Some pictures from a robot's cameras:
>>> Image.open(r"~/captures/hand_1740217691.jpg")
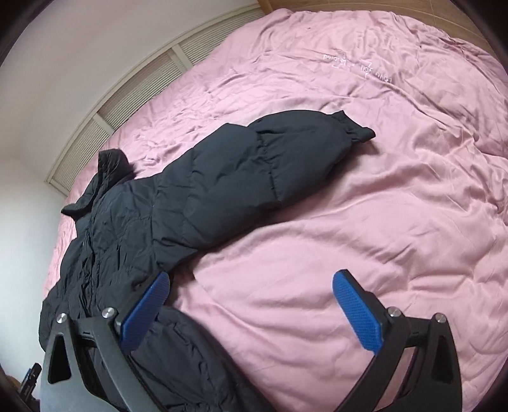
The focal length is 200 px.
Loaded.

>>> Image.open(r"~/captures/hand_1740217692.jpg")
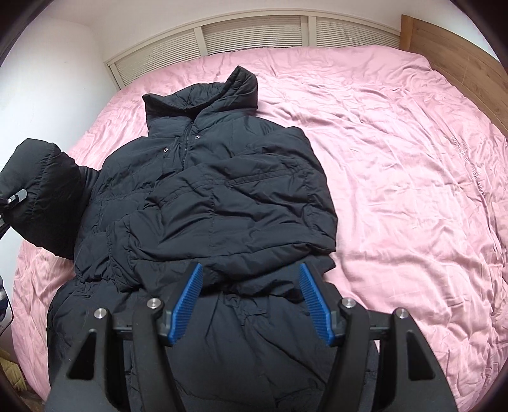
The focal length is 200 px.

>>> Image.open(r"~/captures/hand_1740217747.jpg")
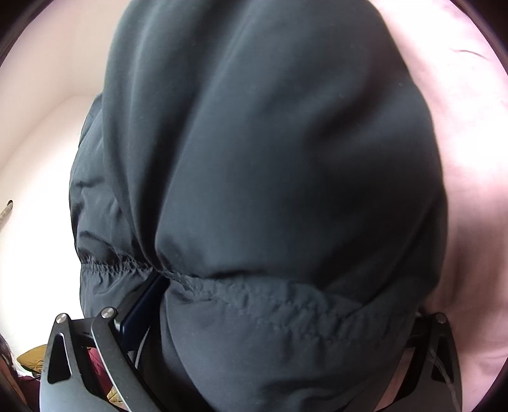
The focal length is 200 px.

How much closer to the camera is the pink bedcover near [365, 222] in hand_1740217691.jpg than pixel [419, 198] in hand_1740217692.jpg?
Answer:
3.9 in.
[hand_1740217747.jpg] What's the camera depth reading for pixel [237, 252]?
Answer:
3.0 in.
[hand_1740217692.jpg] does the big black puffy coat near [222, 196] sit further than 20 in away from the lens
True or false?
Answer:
False.
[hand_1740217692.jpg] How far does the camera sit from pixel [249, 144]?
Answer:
13.0 in.
